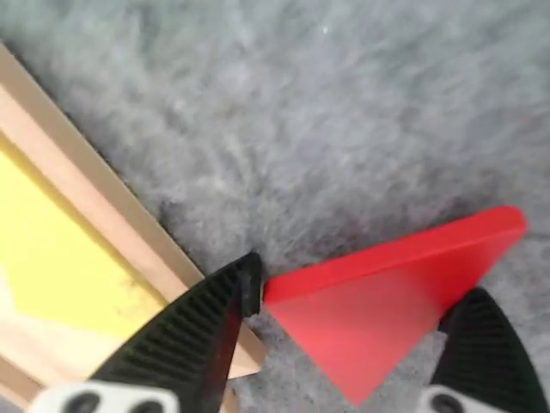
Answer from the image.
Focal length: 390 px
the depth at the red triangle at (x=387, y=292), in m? 0.109 m
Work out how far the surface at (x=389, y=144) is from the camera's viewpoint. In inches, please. 3.5 in
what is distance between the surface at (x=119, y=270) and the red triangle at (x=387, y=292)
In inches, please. 3.0 in
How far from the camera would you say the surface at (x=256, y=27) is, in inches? 3.1 in
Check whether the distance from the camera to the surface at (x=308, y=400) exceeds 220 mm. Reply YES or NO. NO
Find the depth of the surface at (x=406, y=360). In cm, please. 13.6 cm
